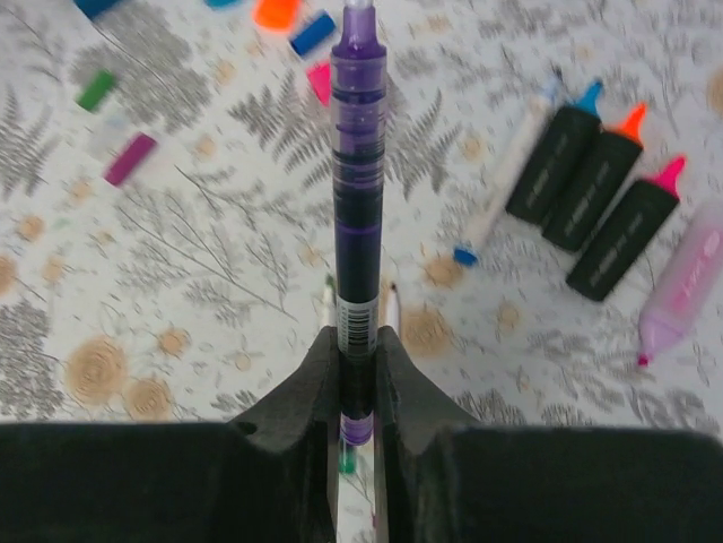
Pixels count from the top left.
The surface at (78,389) and the white pen @ (505,170) are 297 mm apart.
Looking through the camera, the surface at (0,131) is about 362 mm away.
The direct distance between the surface at (0,131) and the purple pen @ (357,215) works out to 389 mm.
Depth-wise, of the white pen @ (505,170) and the purple pen @ (357,215), the nearer is the purple pen.
A string stretched from the surface at (418,276) to the surface at (186,376) would measure 154 mm.
The estimated depth of the surface at (418,276) from the camera is 294 mm.
